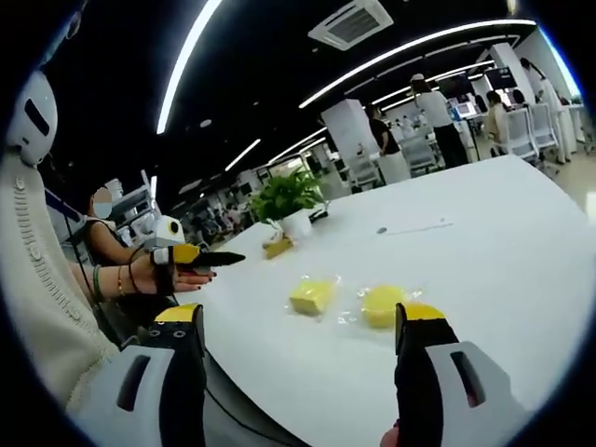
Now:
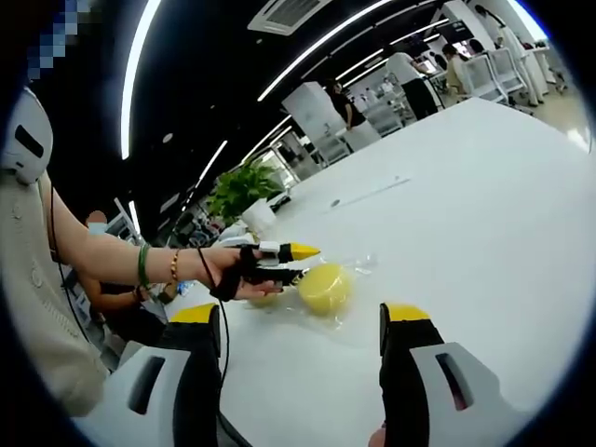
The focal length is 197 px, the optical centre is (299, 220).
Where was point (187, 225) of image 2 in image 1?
[202, 212]
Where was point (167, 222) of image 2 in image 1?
[182, 204]
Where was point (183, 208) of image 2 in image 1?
[202, 194]
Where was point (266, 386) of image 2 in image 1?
[325, 386]
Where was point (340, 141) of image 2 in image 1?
[372, 164]
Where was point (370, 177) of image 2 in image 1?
[414, 213]
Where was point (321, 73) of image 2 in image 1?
[364, 92]
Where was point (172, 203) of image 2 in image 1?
[192, 187]
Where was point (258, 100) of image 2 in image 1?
[299, 106]
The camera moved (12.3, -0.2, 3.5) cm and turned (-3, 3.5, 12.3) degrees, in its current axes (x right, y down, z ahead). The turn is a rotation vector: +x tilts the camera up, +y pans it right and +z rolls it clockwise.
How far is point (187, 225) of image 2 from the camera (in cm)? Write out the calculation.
Match in image 1: (202, 212)
Lens distortion: too large to triangulate
Depth ≈ 535.0 cm
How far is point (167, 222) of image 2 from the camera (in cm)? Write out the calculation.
Match in image 1: (182, 204)
Lens distortion: too large to triangulate
Depth ≈ 521.5 cm
